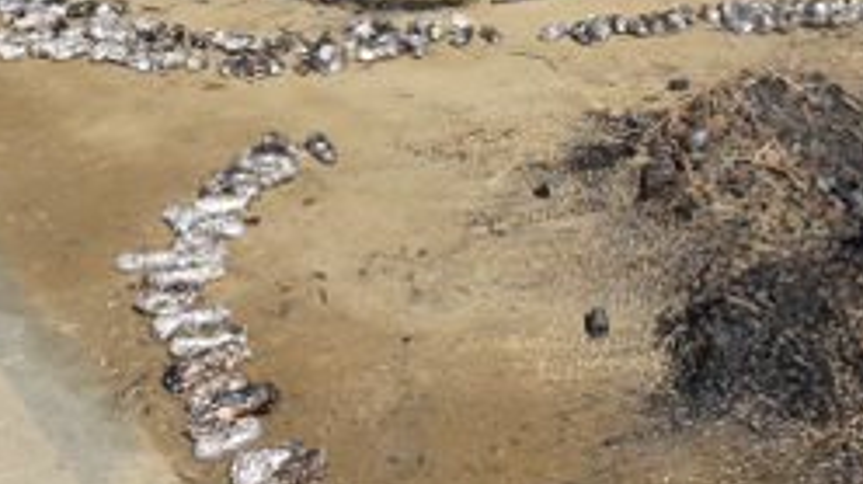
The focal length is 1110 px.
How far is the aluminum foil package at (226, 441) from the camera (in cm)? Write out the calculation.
Opposite edges: (192, 451), (262, 427)
True span ≈ 24.8 cm
Span in pixels = √((262 − 192)² + (451 − 427)²) = 74 px
Distance from the camera = focal length × true span ÷ span in pixels = 1110 × 24.8 ÷ 74 = 372.0 cm
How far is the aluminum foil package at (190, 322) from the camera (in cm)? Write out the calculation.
Opposite edges: (152, 331), (228, 309)
True span ≈ 31.1 cm
Span in pixels = √((228 − 152)² + (331 − 309)²) = 79 px
Distance from the camera = focal length × true span ÷ span in pixels = 1110 × 31.1 ÷ 79 = 437.0 cm
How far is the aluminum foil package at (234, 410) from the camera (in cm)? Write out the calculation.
Opposite edges: (190, 418), (279, 392)
True span ≈ 32.6 cm
Span in pixels = √((279 − 190)² + (418 − 392)²) = 93 px
Distance from the camera = focal length × true span ÷ span in pixels = 1110 × 32.6 ÷ 93 = 389.1 cm
